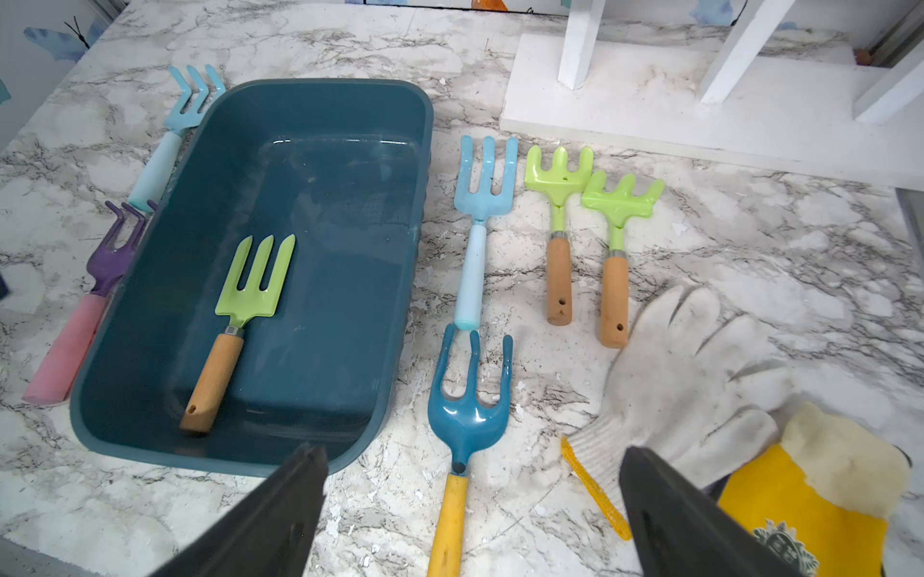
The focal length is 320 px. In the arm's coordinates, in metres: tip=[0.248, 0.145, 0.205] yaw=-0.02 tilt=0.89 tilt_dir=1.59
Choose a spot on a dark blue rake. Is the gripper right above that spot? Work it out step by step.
Dark blue rake: pixel (467, 415)
Going straight down, the gripper lands at: (478, 453)
Error right in the picture: about -0.009 m
Error up in the picture: about 0.028 m
Picture right, in the arm's axes = (cos(yaw), sin(yaw)) = (cos(-0.02), sin(-0.02)) = (1.000, -0.020)
Picture up, in the arm's axes = (-sin(yaw), cos(yaw)) = (0.020, 1.000)
Move = error right * picture right + error up * picture up = -0.009 * (1.000, -0.020) + 0.028 * (0.020, 1.000) = (-0.008, 0.028) m
New position = tip + move = (0.248, 0.145) + (-0.008, 0.028) = (0.240, 0.173) m
Length of the move = sqrt((-0.008)^2 + 0.028^2) = 0.029 m
Lined up (within 0.02 m)? 0.029 >= 0.02, so no
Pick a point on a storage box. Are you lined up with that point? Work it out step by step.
Storage box: pixel (324, 224)
Going straight down, the gripper lands at: (478, 453)
Error right in the picture: about -0.168 m
Error up in the picture: about 0.213 m
Picture right, in the arm's axes = (cos(yaw), sin(yaw)) = (cos(-0.02), sin(-0.02)) = (1.000, -0.020)
Picture up, in the arm's axes = (-sin(yaw), cos(yaw)) = (0.020, 1.000)
Move = error right * picture right + error up * picture up = -0.168 * (1.000, -0.020) + 0.213 * (0.020, 1.000) = (-0.164, 0.216) m
New position = tip + move = (0.248, 0.145) + (-0.164, 0.216) = (0.084, 0.361) m
Length of the move = sqrt((-0.164)^2 + 0.216^2) = 0.271 m
Lined up (within 0.02 m)? 0.271 >= 0.02, so no
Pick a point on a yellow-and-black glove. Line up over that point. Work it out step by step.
Yellow-and-black glove: pixel (810, 504)
Going straight down, the gripper lands at: (478, 453)
Error right in the picture: about 0.237 m
Error up in the picture: about -0.028 m
Picture right, in the arm's axes = (cos(yaw), sin(yaw)) = (cos(-0.02), sin(-0.02)) = (1.000, -0.020)
Picture up, in the arm's axes = (-sin(yaw), cos(yaw)) = (0.020, 1.000)
Move = error right * picture right + error up * picture up = 0.237 * (1.000, -0.020) + (-0.028) * (0.020, 1.000) = (0.236, -0.033) m
New position = tip + move = (0.248, 0.145) + (0.236, -0.033) = (0.484, 0.112) m
Length of the move = sqrt(0.236^2 + (-0.033)^2) = 0.238 m
Lined up before the move (within 0.02 m)? 0.238 >= 0.02, so no
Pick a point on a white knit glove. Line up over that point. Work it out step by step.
White knit glove: pixel (685, 380)
Going straight down, the gripper lands at: (478, 453)
Error right in the picture: about 0.177 m
Error up in the picture: about 0.055 m
Picture right, in the arm's axes = (cos(yaw), sin(yaw)) = (cos(-0.02), sin(-0.02)) = (1.000, -0.020)
Picture up, in the arm's axes = (-sin(yaw), cos(yaw)) = (0.020, 1.000)
Move = error right * picture right + error up * picture up = 0.177 * (1.000, -0.020) + 0.055 * (0.020, 1.000) = (0.178, 0.051) m
New position = tip + move = (0.248, 0.145) + (0.178, 0.051) = (0.426, 0.196) m
Length of the move = sqrt(0.178^2 + 0.051^2) = 0.185 m
Lined up before the move (within 0.02 m)? 0.185 >= 0.02, so no
